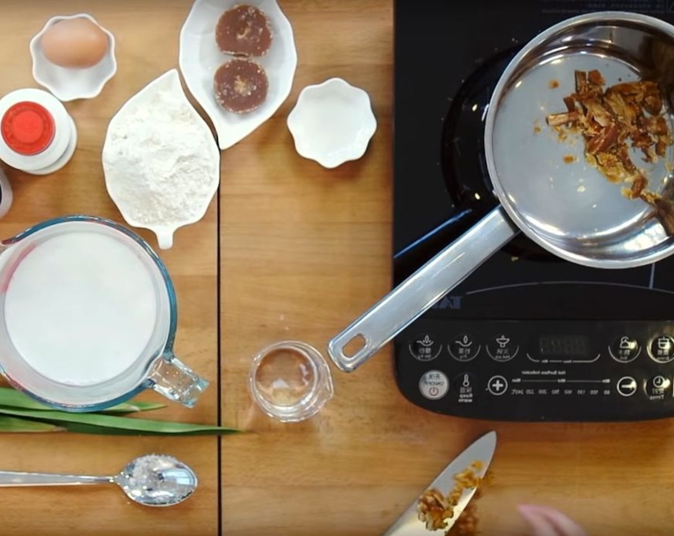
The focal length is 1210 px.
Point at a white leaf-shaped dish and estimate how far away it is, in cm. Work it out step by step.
Position in the image: (165, 163)
Opposite edges: (155, 79), (165, 248)
Span in the image = √((165 − 155)² + (248 − 79)²) = 169 px
Real span ≈ 14.1 cm
Distance from the camera = focal length × real span ÷ span in the image = 1210 × 14.1 ÷ 169 = 101.0 cm
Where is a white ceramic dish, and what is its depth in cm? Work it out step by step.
Position in the image: (138, 138)
Opposite edges: (154, 79), (165, 248)
Span in the image = √((165 − 154)² + (248 − 79)²) = 169 px
Real span ≈ 14.1 cm
Distance from the camera = focal length × real span ÷ span in the image = 1210 × 14.1 ÷ 169 = 101.0 cm
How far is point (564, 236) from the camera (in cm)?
99.8
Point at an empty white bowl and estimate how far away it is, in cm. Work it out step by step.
Position in the image: (332, 123)
Opposite edges: (305, 157), (359, 88)
Span in the image = √((359 − 305)² + (157 − 88)²) = 88 px
Real span ≈ 7.4 cm
Distance from the camera = focal length × real span ÷ span in the image = 1210 × 7.4 ÷ 88 = 101.8 cm
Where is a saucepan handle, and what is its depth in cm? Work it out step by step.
Position in the image: (422, 290)
Opposite edges: (334, 362), (508, 218)
Span in the image = √((508 − 334)² + (362 − 218)²) = 226 px
Real span ≈ 16.8 cm
Distance from the camera = focal length × real span ÷ span in the image = 1210 × 16.8 ÷ 226 = 89.9 cm
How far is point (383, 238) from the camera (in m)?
1.03
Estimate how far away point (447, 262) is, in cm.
90.4
